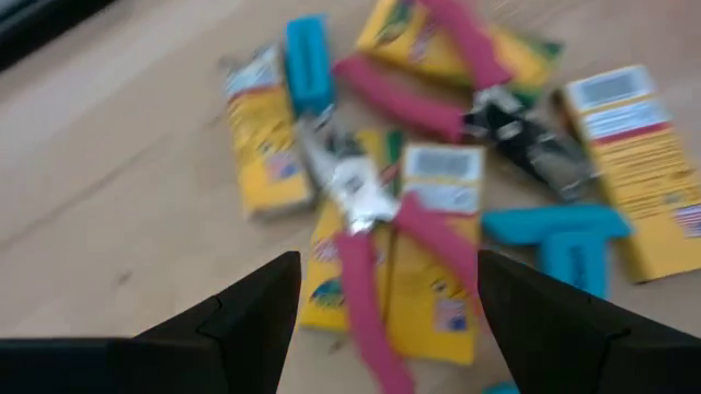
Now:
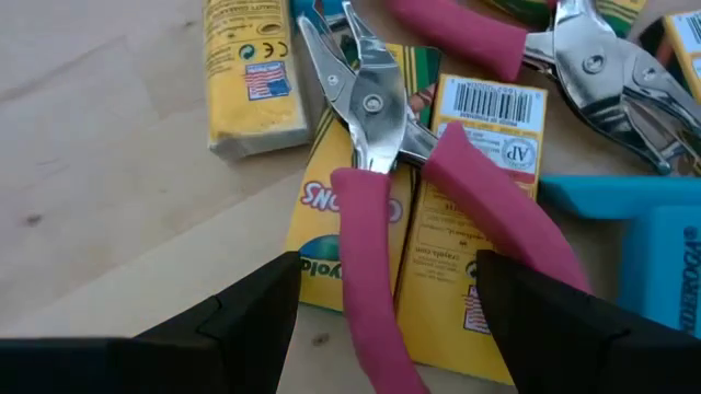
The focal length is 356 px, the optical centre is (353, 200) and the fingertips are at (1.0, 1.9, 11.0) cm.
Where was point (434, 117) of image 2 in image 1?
[400, 180]
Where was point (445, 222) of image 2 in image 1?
[417, 256]
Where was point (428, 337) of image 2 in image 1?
[410, 336]
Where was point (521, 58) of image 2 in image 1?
[459, 131]
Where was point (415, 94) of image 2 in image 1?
[387, 168]
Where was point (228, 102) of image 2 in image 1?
[255, 185]
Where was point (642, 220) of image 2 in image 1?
[544, 243]
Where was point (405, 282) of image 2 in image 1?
[392, 301]
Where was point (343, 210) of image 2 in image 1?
[342, 259]
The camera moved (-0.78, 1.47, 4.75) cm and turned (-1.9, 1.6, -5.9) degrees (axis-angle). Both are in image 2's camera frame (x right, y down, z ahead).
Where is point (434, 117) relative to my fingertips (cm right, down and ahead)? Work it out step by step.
In image 1: (400, 180)
Lens distortion: small
Without the rotation = (400, 180) rotated by (1.9, -1.6, 5.9) degrees = (392, 173)
Parallax in y = 173 − 117 = 56 px
Pixels from centre = 173 − 200 = -27 px
Depth = (focal length × move down − pixels from centre × move ahead) / parallax = (356 × 1.47 − (-27) × 4.75) / 56 = (523.32 − (-128.25)) / 56 = 651.57 / 56 = 11.6 cm
Right of the camera = (x − centre x) × depth / focal length = (434 − 353) × 11.6 / 356 = 2.6 cm
Down from the camera = (y − centre y) × depth / focal length = (117 − 200) × 11.6 / 356 = -2.7 cm
Offset = (right, down, depth) − fingertips = (2.6, -2.7, 11.6) − (1.0, 1.9, 11.0) = (1.6, -4.6, 0.6) cm
Is that point where the fingertips would close? no
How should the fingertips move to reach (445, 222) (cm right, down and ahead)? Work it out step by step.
In image 1: (417, 256)
Lens distortion: small
Without the rotation = (417, 256) rotated by (1.9, -1.6, 5.9) degrees = (401, 249)
Parallax in x = 401 − 445 = -44 px
Pixels from centre = 401 − 353 = 48 px
Depth = (focal length × move right − pixels from centre × move ahead) / parallax = (356 × (-0.78) − 48 × 4.75) / (-44) = (-277.68 − 228) / (-44) = -505.68 / (-44) = 11.5 cm
Right of the camera = (x − centre x) × depth / focal length = (445 − 353) × 11.5 / 356 = 3.0 cm
Down from the camera = (y − centre y) × depth / focal length = (222 − 200) × 11.5 / 356 = 0.7 cm
Offset = (right, down, depth) − fingertips = (3.0, 0.7, 11.5) − (1.0, 1.9, 11.0) = (2.0, -1.2, 0.5) cm
Is that point where the fingertips would close? maybe
